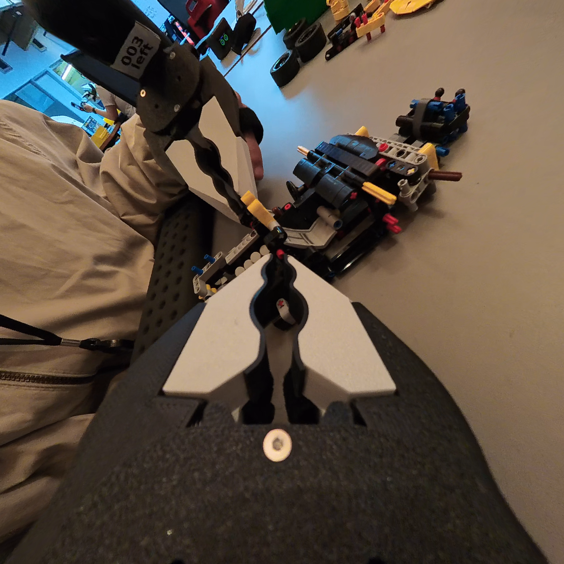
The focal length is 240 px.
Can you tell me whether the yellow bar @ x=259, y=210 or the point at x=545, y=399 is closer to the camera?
The point at x=545, y=399.

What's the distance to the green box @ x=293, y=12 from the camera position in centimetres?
About 39.8cm.

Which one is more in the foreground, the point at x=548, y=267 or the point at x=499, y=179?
The point at x=548, y=267.

